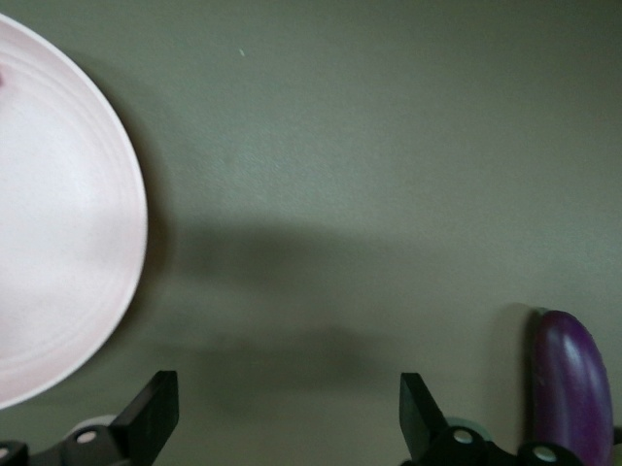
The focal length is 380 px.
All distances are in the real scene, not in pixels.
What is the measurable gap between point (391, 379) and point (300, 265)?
91 mm

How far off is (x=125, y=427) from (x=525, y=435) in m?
0.247

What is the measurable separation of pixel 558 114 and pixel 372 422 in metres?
0.223

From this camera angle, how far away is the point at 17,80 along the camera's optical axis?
7.39 inches

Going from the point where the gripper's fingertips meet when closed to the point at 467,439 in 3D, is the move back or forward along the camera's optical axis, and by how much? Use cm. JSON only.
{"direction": "back", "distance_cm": 6.3}

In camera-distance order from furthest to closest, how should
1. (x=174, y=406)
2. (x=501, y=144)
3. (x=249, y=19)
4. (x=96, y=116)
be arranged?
(x=501, y=144)
(x=249, y=19)
(x=96, y=116)
(x=174, y=406)

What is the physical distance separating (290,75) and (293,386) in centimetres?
18.2

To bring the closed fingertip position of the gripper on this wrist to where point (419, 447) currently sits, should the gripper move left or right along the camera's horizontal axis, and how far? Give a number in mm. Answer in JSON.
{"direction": "right", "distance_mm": 44}

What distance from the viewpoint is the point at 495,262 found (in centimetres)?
23.4

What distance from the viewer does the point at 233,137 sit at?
21.1 centimetres

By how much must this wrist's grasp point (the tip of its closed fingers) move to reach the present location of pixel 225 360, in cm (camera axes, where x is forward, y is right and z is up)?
(5.5, -4.1, -1.0)

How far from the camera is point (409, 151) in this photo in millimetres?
223

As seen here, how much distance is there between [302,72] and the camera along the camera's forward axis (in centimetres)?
21.3

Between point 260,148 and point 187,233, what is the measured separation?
0.209 ft

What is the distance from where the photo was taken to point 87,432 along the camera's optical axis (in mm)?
104

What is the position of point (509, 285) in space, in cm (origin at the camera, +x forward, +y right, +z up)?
(23.7, 12.4, -3.1)

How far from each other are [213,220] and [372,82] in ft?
0.399

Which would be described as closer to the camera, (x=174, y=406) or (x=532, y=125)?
(x=174, y=406)

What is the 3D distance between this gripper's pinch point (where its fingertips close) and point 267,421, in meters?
0.079

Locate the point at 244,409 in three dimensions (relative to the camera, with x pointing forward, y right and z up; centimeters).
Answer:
(22.3, -4.1, -10.2)

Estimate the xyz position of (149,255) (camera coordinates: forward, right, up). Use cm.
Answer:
(21.0, -9.2, -1.0)

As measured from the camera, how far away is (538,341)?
0.226 metres

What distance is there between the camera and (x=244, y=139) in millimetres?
211

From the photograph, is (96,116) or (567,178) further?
(567,178)

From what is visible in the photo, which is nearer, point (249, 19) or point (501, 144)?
point (249, 19)

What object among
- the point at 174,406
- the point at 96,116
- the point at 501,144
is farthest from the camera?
the point at 501,144

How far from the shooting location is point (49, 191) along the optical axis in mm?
197
